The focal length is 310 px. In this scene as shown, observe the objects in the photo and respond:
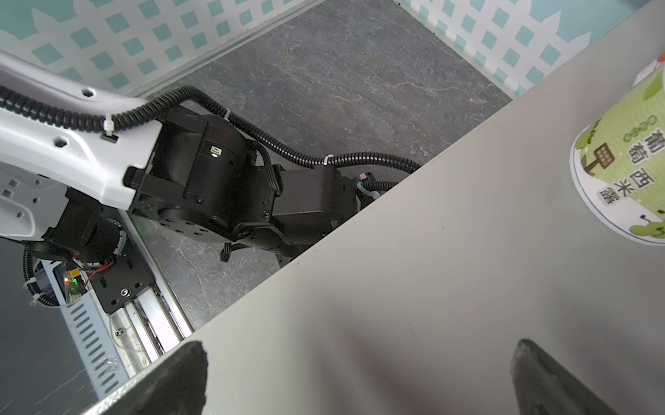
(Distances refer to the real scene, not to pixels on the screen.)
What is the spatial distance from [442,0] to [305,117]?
41.2cm

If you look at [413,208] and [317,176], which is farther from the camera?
[317,176]

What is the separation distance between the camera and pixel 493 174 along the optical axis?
6.72 inches

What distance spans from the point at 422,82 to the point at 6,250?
0.763m

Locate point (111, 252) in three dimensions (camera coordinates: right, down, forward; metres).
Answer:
(-0.329, 0.062, 0.509)

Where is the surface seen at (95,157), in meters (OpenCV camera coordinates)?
(-0.141, -0.029, 0.200)

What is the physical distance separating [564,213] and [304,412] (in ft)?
0.523

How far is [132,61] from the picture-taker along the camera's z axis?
2.152ft

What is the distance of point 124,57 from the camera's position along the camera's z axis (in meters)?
0.643

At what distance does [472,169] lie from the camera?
17.2 centimetres

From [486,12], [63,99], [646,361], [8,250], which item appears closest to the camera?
[646,361]

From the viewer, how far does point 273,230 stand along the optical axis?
0.282 m

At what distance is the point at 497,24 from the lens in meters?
0.594

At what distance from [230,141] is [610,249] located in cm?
24.9

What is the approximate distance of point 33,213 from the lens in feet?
1.174

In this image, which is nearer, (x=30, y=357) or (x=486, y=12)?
(x=30, y=357)

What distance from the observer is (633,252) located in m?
0.153

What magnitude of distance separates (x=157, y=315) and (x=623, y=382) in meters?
0.530

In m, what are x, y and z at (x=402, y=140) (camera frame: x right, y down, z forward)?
(0.136, -0.123, 0.587)

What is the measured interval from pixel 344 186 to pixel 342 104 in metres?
0.379

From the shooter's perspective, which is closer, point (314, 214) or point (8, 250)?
point (314, 214)

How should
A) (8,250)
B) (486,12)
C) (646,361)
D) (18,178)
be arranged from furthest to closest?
(486,12), (8,250), (18,178), (646,361)

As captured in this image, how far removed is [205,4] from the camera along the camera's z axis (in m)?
0.660
